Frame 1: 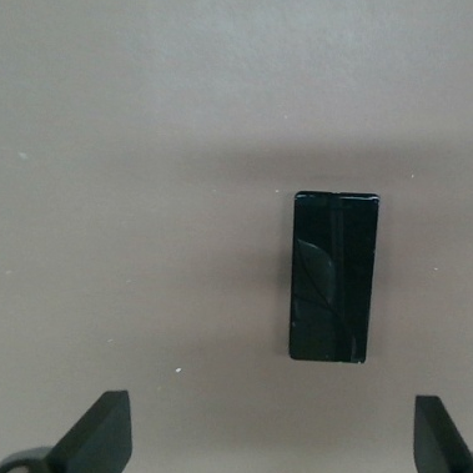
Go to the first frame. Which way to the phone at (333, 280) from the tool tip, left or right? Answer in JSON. {"value": "right"}
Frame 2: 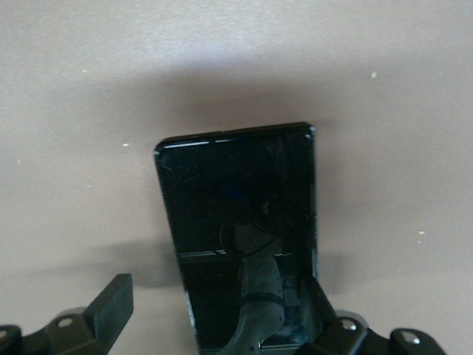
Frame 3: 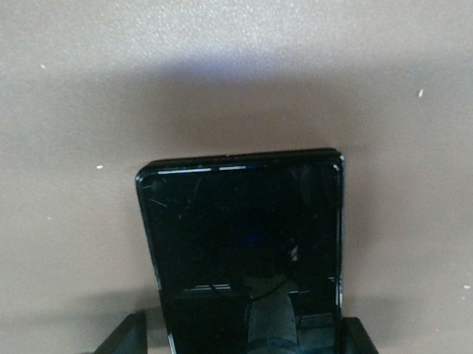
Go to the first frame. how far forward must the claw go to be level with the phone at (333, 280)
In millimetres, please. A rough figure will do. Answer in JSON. {"value_mm": 263}
